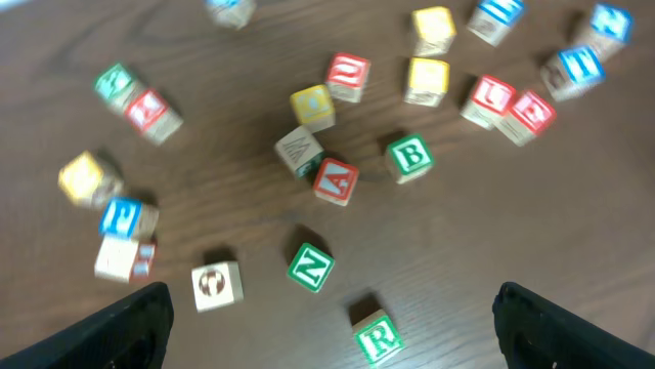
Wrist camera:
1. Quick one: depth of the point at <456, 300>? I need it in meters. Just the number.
0.281
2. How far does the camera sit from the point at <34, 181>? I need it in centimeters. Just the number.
31.6
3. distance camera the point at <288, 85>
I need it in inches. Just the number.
13.0
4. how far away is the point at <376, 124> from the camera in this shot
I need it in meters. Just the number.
0.318
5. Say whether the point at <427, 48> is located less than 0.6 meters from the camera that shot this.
yes
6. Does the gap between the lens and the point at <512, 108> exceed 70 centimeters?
no
